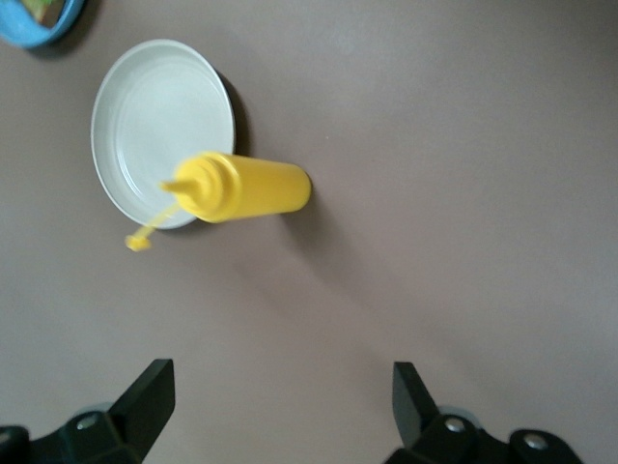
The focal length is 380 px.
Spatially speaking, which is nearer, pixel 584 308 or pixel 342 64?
pixel 584 308

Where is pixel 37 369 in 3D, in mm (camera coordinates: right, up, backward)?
(-403, -200, -543)

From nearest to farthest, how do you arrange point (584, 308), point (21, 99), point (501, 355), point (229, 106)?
1. point (584, 308)
2. point (501, 355)
3. point (229, 106)
4. point (21, 99)

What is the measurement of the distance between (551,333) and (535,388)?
0.154ft

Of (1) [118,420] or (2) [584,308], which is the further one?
(2) [584,308]

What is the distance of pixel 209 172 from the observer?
0.749ft

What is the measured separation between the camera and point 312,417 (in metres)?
0.377

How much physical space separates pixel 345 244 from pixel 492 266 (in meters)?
0.127

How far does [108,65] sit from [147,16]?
7.9 centimetres

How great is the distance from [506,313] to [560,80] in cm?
18.4

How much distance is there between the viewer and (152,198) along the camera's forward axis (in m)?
0.423

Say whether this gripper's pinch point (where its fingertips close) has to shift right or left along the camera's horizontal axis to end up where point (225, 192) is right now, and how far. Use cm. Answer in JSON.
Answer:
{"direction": "left", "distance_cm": 4.5}

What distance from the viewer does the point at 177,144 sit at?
0.415 meters

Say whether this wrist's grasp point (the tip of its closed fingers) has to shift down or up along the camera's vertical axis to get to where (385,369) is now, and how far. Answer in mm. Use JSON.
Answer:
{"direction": "down", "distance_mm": 66}

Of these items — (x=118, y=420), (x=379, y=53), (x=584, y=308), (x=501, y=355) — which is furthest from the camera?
(x=379, y=53)

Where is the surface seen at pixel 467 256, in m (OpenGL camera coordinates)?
(0.131, -0.019, -0.312)

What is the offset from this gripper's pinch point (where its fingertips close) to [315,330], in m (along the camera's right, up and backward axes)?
(0.015, -0.035, -0.205)

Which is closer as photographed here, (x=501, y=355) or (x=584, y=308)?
(x=584, y=308)

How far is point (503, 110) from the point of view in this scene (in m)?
0.294

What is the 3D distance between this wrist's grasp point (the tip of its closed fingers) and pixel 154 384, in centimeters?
5.6

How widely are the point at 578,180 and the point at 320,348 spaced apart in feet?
0.860

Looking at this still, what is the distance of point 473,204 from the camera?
307 millimetres

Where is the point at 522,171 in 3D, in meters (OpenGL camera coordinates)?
(0.166, 0.049, -0.292)

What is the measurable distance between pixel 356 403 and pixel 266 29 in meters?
0.375

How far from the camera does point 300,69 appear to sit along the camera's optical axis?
35.6 centimetres

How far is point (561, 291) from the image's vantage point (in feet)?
0.944

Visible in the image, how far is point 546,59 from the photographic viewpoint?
0.281 meters
